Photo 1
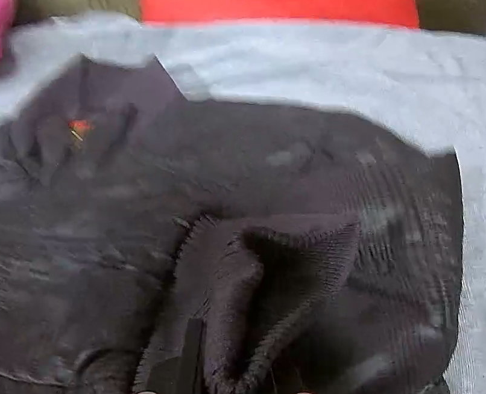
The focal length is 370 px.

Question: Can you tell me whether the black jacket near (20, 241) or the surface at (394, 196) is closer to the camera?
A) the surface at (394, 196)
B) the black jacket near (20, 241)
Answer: A)

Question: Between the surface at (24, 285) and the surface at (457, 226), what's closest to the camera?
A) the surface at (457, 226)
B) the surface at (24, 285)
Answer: A)

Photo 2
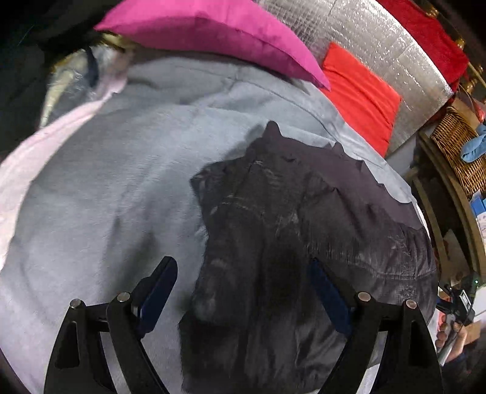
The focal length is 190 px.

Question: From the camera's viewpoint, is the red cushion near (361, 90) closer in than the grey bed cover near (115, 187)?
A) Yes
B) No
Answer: B)

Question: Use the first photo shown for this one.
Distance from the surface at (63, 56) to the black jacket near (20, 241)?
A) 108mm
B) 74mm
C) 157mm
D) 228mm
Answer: D)

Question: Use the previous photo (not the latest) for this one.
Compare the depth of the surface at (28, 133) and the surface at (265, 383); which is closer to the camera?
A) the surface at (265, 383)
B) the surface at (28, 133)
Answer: A)

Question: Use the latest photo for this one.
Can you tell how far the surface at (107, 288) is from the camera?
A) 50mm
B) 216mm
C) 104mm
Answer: C)

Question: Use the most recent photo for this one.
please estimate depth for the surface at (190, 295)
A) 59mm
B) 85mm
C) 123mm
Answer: C)

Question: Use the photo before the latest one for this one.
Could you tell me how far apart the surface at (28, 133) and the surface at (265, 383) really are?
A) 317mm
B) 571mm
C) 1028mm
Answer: A)

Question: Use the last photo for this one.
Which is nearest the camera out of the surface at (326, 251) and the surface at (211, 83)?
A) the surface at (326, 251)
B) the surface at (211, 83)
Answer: A)

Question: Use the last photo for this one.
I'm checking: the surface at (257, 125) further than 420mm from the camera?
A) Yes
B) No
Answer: B)

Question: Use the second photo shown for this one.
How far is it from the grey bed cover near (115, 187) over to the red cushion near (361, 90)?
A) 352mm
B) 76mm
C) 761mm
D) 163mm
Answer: C)

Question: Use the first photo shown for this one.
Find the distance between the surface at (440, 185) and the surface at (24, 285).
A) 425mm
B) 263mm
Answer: B)

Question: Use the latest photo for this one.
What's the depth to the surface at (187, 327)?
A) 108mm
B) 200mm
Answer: A)

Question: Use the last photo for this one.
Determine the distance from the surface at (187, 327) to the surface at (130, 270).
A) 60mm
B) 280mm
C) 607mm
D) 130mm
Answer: A)

